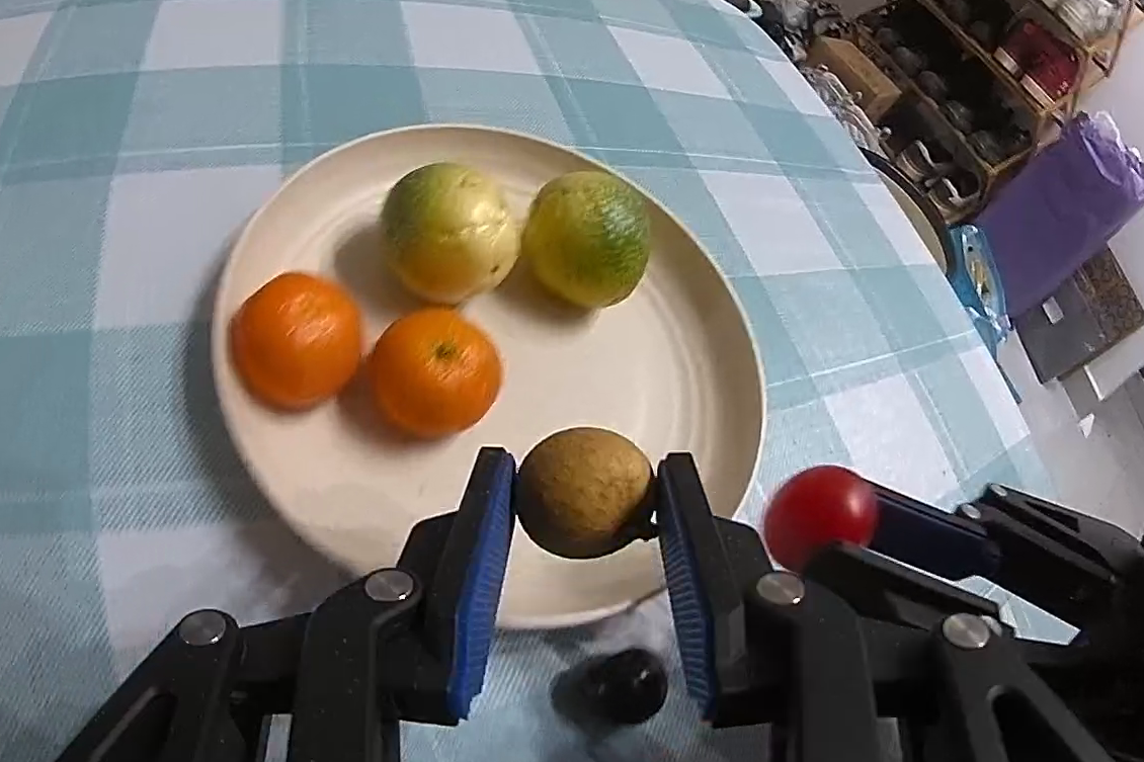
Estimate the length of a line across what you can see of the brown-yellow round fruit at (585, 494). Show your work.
Physical size ≈ 2.7 cm
Edges: (585, 427), (585, 560)
Size in the image = 560 − 427 = 133 px
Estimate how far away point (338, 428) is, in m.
0.18
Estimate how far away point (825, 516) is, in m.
0.14
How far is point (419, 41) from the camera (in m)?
0.32
